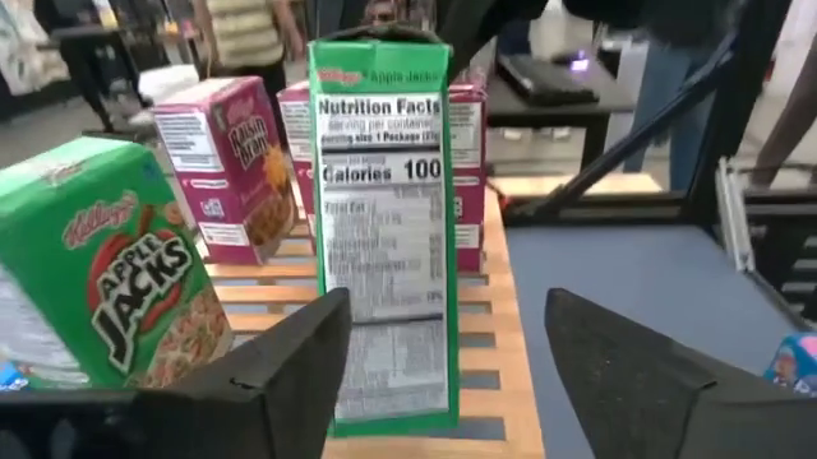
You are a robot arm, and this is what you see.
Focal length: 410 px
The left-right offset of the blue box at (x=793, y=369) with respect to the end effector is 247 millimeters to the right.
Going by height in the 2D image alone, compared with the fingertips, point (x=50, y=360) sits lower.
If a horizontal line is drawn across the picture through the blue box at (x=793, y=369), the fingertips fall above it.
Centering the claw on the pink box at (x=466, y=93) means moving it 18 millimeters to the right and 50 millimeters up.
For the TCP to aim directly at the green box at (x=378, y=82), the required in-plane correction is 19 millimeters to the left and 56 millimeters up.
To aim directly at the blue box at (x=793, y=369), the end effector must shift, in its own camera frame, down.
